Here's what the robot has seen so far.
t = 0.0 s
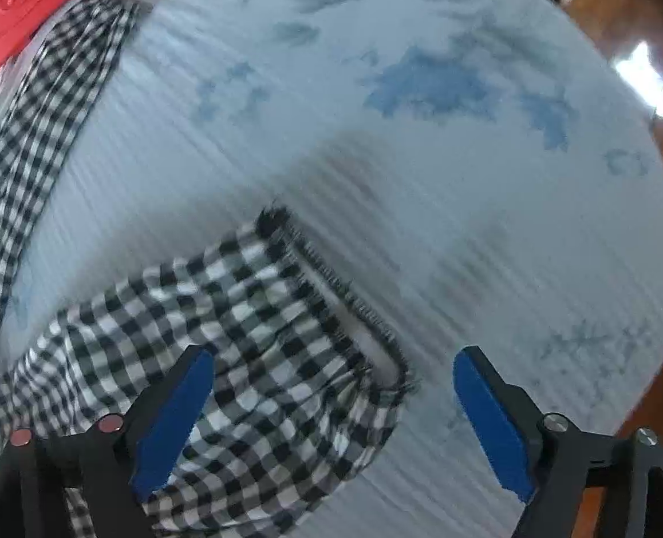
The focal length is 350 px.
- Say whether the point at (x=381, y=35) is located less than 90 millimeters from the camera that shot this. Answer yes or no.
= no
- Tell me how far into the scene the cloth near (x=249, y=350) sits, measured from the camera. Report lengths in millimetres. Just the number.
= 177
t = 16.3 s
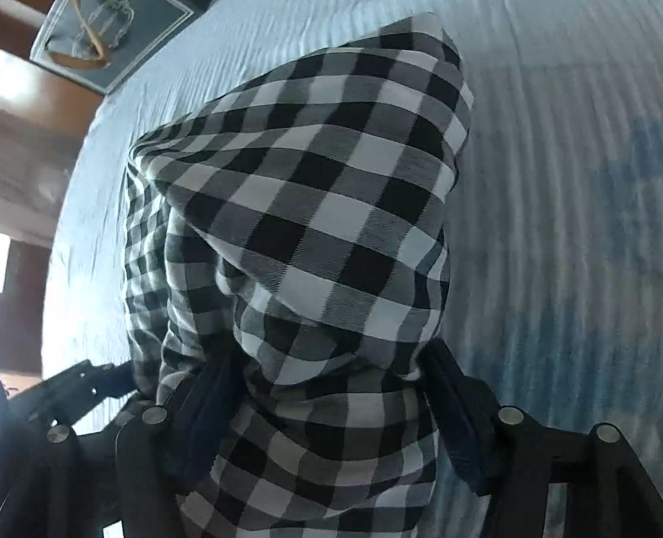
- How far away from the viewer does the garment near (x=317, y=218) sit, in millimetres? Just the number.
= 85
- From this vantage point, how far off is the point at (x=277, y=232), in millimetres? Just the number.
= 83
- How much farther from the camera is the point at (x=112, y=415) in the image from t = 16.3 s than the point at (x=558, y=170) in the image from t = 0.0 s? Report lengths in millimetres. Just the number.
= 84
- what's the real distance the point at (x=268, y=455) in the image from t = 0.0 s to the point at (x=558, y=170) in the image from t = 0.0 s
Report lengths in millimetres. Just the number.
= 228
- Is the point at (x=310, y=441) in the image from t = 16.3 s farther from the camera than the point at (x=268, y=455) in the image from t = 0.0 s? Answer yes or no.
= no
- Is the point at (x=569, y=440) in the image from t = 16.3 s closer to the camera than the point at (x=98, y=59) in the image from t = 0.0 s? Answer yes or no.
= yes
